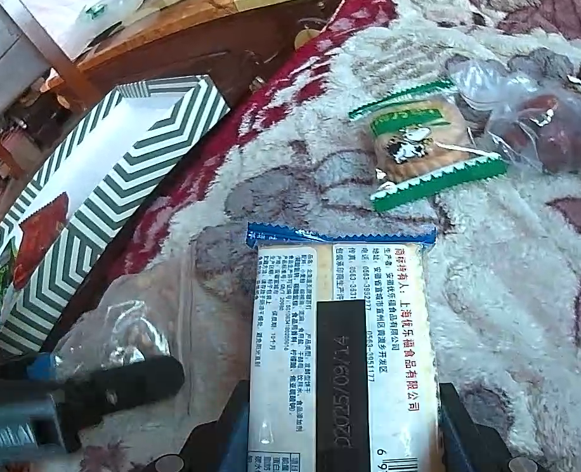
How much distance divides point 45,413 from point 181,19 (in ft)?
2.408

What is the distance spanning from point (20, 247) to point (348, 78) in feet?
0.899

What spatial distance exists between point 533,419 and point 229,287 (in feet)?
0.485

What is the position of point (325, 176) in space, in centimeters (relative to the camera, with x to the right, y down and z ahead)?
(1.9, -3.4, 22.0)

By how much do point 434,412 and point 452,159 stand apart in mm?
123

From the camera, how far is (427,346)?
10.4 centimetres

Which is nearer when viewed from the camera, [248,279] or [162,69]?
[248,279]

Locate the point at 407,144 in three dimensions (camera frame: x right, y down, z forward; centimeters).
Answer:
(5.3, -4.4, 17.5)

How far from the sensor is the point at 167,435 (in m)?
0.166

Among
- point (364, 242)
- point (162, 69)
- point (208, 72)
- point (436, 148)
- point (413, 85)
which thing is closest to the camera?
point (364, 242)

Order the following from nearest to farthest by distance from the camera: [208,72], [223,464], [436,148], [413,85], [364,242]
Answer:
[223,464], [364,242], [436,148], [413,85], [208,72]

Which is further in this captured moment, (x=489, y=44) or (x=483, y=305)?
(x=489, y=44)

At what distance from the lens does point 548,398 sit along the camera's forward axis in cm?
10.9

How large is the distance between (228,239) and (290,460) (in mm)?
134

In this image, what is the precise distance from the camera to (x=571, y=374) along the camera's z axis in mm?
114

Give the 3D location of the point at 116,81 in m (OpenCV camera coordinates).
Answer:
(-0.534, -0.481, 1.044)

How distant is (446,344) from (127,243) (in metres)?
0.237

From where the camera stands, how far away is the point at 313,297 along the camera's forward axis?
0.389 feet

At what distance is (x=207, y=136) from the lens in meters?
0.335

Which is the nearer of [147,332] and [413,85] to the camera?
[147,332]

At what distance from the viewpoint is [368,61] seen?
284 millimetres

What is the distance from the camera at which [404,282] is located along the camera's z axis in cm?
11.7

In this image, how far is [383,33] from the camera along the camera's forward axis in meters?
0.310
